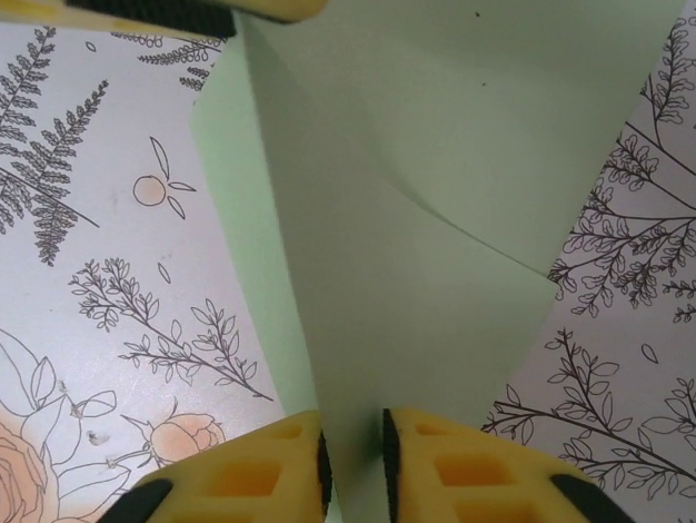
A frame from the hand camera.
How distant is the spot at pixel (x=395, y=70) from the spot at pixel (x=647, y=493) in mm? Answer in JSON.
=> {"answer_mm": 123}
Estimate, in the real 3D scene, the distance from the spot at pixel (x=617, y=95) to the spot at pixel (x=550, y=452). Report lengths in mm. Answer in JSON.
=> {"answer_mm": 91}
How far from the camera would you say the spot at pixel (x=109, y=388) is in mm? Answer in JSON.
=> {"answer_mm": 111}
